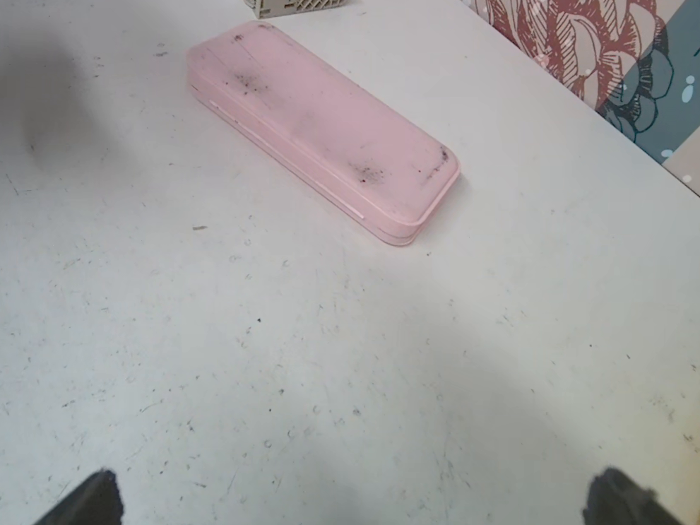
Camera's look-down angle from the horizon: 54°
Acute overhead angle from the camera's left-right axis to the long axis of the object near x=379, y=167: 35°
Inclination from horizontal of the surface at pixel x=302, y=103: 1°
